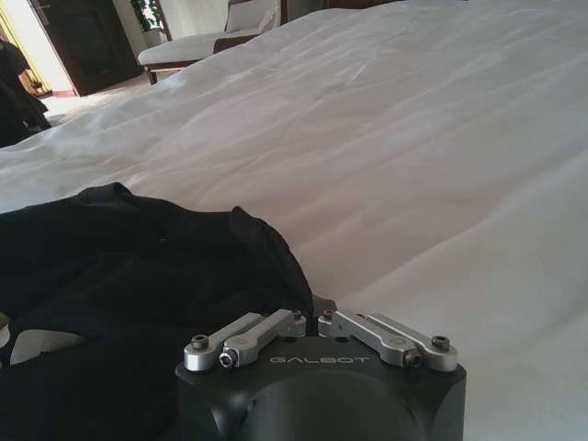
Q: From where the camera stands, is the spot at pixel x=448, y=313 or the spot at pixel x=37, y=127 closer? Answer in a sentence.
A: The spot at pixel x=448, y=313 sits closer.
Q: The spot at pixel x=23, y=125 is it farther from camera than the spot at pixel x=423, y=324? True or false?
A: true
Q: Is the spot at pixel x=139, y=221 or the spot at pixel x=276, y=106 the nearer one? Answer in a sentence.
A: That would be the spot at pixel x=139, y=221.
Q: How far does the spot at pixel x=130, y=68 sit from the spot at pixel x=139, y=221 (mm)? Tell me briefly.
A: Straight line: 5139 mm.
